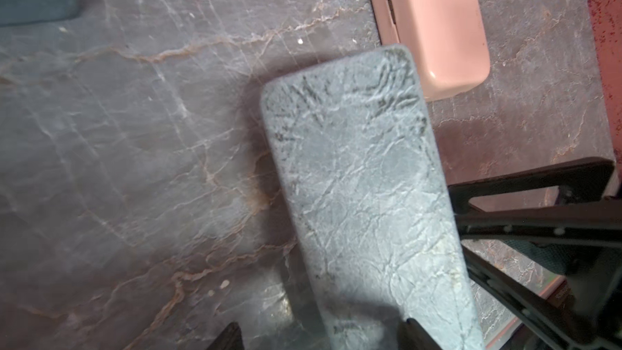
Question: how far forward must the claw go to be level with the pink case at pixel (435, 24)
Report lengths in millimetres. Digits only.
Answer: 104

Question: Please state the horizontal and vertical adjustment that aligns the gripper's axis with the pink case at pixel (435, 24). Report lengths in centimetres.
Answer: right 6.8 / up 11.4

